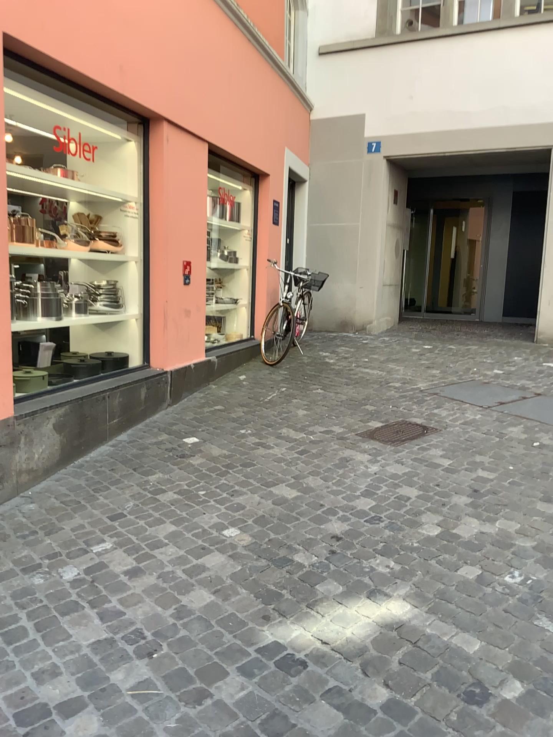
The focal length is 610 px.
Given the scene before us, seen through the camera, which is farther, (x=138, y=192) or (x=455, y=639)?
(x=138, y=192)

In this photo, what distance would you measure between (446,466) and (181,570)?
175 cm

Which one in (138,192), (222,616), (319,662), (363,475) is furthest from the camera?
(138,192)

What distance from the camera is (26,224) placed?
366 cm

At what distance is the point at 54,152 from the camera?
3.64m

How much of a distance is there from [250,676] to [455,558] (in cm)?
106

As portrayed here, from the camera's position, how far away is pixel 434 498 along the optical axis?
124 inches

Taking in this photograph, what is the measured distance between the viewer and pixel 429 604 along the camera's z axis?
2.24m

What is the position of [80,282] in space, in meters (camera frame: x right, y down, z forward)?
(-1.46, -0.62, 4.55)

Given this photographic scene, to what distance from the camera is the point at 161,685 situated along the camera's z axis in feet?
6.14

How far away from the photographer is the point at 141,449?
397 centimetres

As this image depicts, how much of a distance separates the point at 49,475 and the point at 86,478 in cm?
22

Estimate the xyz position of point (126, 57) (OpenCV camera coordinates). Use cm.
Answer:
(-97, -199, 396)

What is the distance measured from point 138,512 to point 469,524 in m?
1.60

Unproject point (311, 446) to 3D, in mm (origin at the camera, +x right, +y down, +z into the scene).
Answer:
(217, 520, 3996)

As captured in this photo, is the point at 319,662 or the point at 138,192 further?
the point at 138,192

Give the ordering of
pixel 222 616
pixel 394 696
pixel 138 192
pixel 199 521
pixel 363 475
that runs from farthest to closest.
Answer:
pixel 138 192
pixel 363 475
pixel 199 521
pixel 222 616
pixel 394 696

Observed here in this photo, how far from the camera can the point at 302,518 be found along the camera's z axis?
298 centimetres

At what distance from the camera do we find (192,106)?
16.1ft

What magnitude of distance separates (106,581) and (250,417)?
2.31 m

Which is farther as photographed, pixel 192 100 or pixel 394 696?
pixel 192 100

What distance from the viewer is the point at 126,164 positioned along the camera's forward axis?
15.4ft

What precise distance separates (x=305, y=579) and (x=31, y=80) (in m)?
3.12
